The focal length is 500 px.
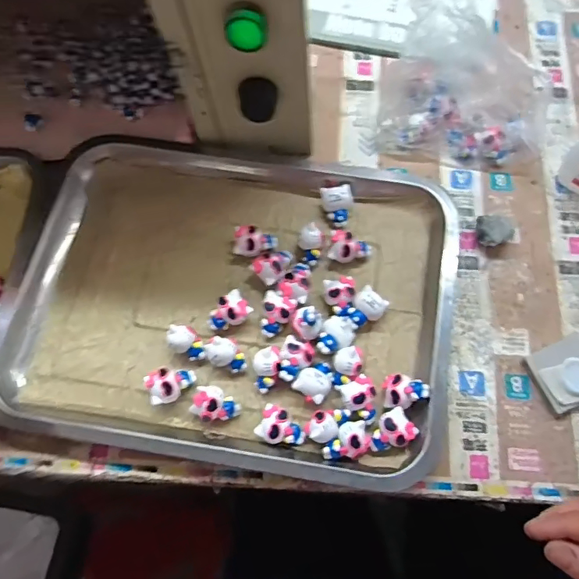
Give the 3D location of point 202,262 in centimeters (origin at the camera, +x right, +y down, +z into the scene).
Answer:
(-7.5, -2.3, 44.4)

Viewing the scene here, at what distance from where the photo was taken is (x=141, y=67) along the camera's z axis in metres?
0.491

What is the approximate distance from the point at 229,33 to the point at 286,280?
7.10 inches

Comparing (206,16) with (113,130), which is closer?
(206,16)

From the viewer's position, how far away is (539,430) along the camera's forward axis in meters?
0.369

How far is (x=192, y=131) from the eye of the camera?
463mm

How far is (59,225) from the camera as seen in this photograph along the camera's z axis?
1.473ft

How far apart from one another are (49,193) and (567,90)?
0.494 meters

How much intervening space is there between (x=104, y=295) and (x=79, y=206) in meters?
0.085

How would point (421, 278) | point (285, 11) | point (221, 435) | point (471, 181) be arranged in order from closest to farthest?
point (285, 11), point (221, 435), point (421, 278), point (471, 181)

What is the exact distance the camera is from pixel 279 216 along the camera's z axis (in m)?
0.454

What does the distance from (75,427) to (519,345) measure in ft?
1.154

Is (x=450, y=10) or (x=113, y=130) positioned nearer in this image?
(x=450, y=10)

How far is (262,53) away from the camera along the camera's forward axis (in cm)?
37.7

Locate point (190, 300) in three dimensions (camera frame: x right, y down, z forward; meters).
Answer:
(-0.083, 0.010, 0.431)

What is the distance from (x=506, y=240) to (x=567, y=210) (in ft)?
0.247

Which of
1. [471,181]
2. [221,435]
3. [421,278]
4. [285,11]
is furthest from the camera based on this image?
[471,181]

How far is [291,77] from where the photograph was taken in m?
0.395

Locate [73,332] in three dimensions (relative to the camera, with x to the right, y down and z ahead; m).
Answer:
(-0.175, 0.036, 0.421)

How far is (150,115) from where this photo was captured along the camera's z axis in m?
0.483

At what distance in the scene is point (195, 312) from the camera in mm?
423

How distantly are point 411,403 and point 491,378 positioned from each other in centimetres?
7.3
